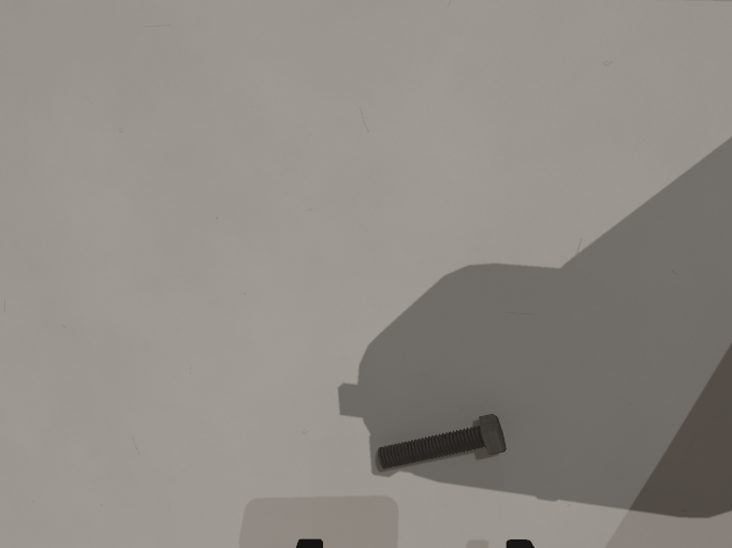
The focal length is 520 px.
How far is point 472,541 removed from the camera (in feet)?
0.628

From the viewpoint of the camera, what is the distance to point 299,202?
0.186m

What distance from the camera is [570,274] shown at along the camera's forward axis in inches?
6.65

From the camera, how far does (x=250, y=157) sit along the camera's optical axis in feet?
0.615

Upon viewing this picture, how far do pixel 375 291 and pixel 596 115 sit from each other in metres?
0.091

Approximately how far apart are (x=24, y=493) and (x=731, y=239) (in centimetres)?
30.2

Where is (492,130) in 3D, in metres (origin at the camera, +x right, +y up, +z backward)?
(0.041, 0.047, -0.168)

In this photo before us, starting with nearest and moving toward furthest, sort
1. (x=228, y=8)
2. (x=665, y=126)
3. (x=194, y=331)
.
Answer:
(x=665, y=126)
(x=228, y=8)
(x=194, y=331)

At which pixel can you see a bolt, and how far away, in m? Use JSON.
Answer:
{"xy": [445, 444], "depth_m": 0.178}

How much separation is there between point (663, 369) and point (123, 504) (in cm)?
22.2

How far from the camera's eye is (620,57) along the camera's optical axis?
15.6 cm

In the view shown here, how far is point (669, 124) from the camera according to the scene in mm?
156

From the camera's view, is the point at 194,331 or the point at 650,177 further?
the point at 194,331

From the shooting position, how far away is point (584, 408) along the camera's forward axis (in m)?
0.175

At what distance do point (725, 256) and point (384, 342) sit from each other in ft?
0.366

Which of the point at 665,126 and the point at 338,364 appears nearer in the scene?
the point at 665,126

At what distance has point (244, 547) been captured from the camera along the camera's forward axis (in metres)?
0.215

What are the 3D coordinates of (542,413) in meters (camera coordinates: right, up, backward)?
(0.061, -0.048, -0.178)
